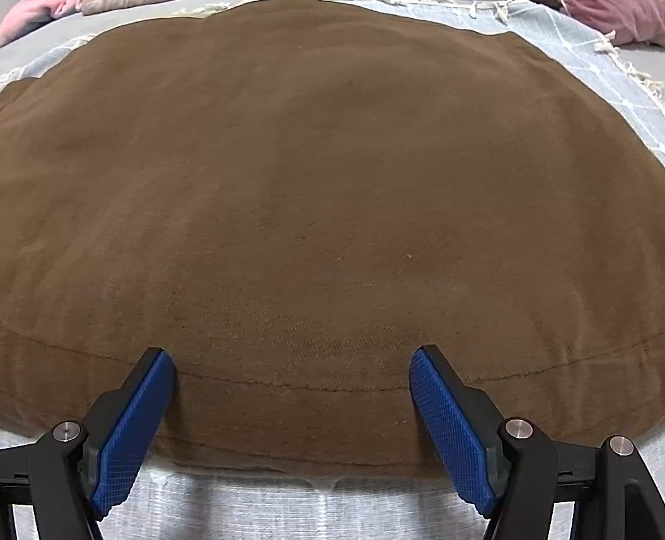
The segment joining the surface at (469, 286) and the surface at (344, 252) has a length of 5.0 cm.
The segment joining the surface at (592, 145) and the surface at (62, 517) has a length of 26.8 cm.
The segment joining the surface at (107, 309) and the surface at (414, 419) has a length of 11.5 cm.
